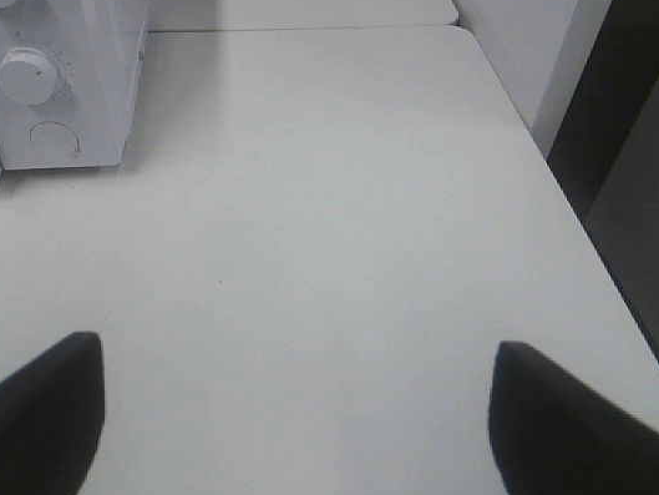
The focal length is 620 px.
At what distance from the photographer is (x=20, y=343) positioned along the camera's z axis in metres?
0.40

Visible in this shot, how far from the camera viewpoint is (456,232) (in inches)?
19.33

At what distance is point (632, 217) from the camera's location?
1233 mm

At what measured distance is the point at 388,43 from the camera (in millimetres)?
676

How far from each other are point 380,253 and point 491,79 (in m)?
0.27

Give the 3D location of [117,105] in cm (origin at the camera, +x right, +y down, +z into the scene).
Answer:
(-16.8, -11.3, 48.6)

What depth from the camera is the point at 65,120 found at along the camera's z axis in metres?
0.46

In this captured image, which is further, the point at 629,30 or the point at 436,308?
the point at 629,30

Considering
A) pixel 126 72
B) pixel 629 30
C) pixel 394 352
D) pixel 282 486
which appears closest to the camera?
pixel 282 486

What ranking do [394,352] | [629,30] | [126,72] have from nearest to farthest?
1. [394,352]
2. [126,72]
3. [629,30]

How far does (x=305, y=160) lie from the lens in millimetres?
539

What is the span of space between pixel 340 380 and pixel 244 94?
12.68 inches

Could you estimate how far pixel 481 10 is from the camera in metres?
0.68

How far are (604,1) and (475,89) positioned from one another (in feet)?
0.52

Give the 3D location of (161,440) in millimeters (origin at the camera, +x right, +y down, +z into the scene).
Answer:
(-98, 112, 366)

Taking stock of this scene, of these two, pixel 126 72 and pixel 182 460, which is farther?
pixel 126 72

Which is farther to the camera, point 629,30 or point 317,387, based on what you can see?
point 629,30

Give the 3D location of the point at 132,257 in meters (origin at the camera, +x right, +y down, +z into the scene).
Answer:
(-0.145, 0.007, 0.456)

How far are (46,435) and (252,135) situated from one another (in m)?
0.49

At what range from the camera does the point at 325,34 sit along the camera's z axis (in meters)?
0.68

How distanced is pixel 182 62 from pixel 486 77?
1.024 feet

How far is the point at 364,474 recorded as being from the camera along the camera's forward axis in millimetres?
360

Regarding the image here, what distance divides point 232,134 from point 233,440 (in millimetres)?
289
